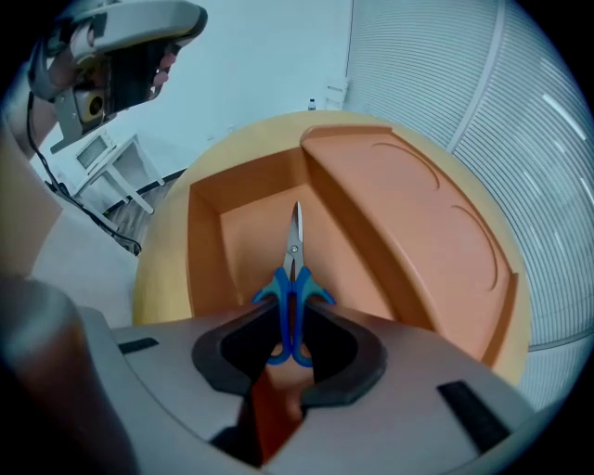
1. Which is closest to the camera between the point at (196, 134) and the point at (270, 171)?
the point at (270, 171)
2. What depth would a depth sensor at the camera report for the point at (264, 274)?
13.2 cm
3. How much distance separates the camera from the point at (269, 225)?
15.6 cm
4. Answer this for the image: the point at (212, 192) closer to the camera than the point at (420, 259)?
no
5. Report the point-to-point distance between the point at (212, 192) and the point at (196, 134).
176.5 cm
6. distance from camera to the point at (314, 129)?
12.5 cm
